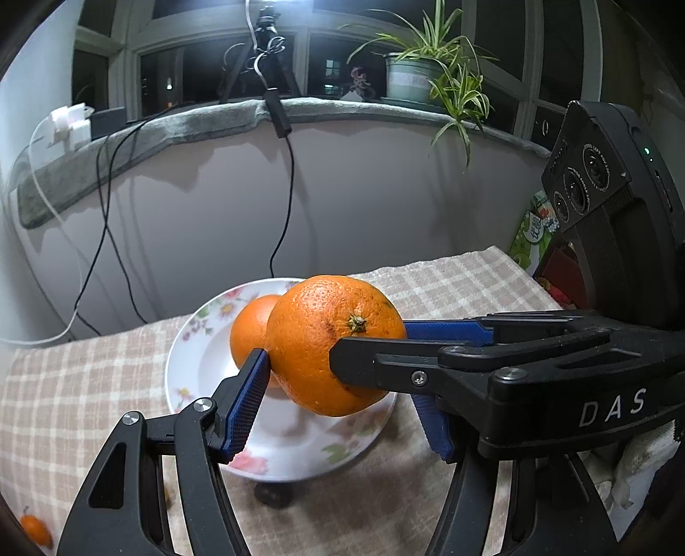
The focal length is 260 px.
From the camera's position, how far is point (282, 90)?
32.5 cm

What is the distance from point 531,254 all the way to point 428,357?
794 mm

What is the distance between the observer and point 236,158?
0.996 ft

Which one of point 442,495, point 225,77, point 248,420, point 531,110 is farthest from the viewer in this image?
point 531,110

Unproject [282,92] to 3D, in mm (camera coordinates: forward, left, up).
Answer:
(327, 87, 301)

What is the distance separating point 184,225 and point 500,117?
1.912 metres

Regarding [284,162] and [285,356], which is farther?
[284,162]

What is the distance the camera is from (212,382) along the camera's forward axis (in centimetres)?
18.1

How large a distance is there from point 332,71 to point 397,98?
0.645 m

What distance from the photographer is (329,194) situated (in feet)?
1.289

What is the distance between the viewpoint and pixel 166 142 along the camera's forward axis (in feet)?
0.758

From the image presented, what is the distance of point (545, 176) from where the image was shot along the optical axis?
0.106 m

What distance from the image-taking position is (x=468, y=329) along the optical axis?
0.128 metres

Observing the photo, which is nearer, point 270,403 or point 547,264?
point 270,403

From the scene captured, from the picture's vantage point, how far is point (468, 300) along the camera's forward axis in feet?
0.958

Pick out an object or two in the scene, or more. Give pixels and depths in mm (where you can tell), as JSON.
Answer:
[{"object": "checked beige cloth", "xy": [450, 278], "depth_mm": 323}, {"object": "white flowered plate", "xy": [300, 449], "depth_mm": 145}, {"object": "large orange", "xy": [317, 342], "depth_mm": 105}, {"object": "potted plant", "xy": [428, 73], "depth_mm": 339}, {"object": "green box", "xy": [531, 235], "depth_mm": 618}, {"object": "small orange", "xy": [37, 530]}]

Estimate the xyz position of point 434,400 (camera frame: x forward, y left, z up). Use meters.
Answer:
(0.078, -0.032, -0.039)

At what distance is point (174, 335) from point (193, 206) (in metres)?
0.190
